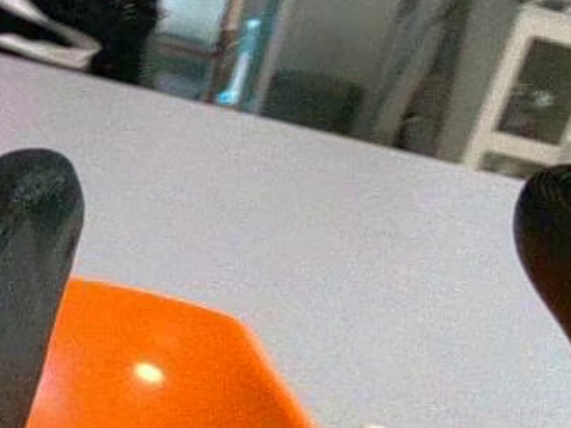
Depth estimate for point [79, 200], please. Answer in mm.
Around 101mm.
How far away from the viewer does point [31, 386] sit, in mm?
The depth is 87mm.
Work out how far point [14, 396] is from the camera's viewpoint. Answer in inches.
About 3.1in from the camera.
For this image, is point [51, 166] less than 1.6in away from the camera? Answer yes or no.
no
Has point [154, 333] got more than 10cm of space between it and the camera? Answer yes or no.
yes
